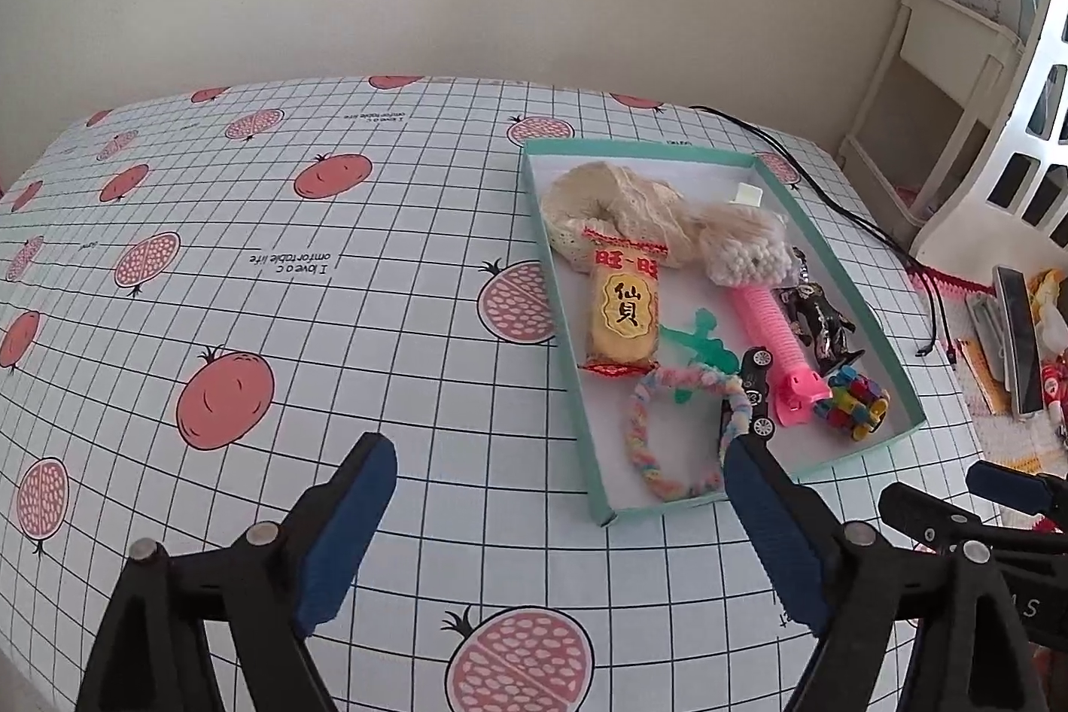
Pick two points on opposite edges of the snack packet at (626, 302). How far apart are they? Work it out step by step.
Physical span ≈ 3.9 cm
Edge pixels: (590, 302), (657, 303)
Span in the image = √((657 - 590)² + (303 - 302)²) = 67 px
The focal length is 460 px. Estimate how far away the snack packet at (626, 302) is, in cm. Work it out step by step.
Distance from the camera = focal length · physical span / span in the image = 460 · 3.9 / 67 = 26.8 cm
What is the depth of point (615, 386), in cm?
24.6
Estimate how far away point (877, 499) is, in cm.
21.6
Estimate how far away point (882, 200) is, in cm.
44.9
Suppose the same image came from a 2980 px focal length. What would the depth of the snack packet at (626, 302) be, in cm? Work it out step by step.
Distance from the camera = focal length · physical span / span in the image = 2980 · 3.9 / 67 = 173.5 cm
